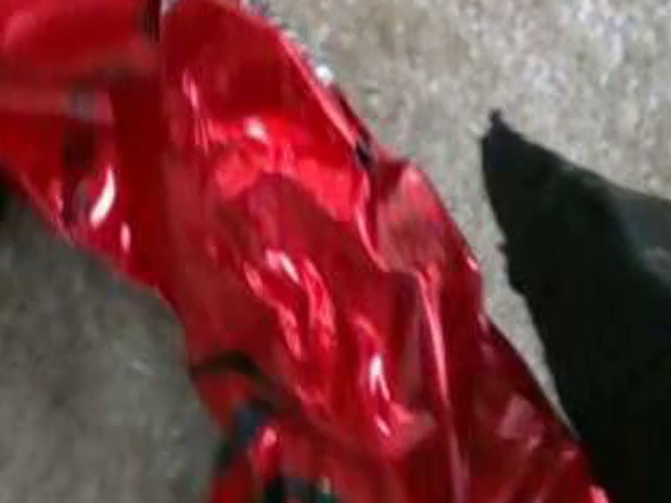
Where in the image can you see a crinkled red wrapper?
[218,247]

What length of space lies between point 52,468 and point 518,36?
108mm

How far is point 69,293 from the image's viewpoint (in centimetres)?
11.6

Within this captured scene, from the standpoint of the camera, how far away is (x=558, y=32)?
0.167 metres

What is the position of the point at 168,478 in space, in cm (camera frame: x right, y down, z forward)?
(-2.6, 2.7, 12.2)

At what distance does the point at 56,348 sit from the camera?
11.4 centimetres

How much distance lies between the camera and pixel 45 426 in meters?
0.113

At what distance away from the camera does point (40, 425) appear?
11.3 cm

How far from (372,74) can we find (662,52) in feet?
0.236

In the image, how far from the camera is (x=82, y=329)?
4.58 inches

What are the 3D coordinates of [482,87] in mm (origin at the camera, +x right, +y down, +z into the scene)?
(27, -24, 157)

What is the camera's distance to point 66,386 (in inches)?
4.52

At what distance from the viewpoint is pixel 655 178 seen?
0.584 feet
